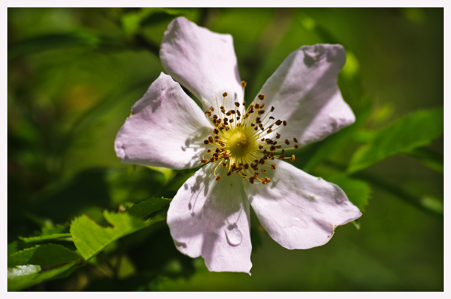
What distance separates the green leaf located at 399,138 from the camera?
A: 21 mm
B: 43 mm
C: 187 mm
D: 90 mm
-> D
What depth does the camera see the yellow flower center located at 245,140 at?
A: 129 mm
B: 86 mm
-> B
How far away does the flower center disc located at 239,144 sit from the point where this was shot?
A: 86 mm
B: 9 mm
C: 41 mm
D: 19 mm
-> A
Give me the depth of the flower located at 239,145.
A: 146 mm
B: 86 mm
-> B
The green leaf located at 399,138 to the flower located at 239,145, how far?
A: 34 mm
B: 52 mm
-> A
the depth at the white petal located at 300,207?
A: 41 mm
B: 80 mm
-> B
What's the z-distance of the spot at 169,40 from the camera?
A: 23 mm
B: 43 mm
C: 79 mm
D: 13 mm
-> C
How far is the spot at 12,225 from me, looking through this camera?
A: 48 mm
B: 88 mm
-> B
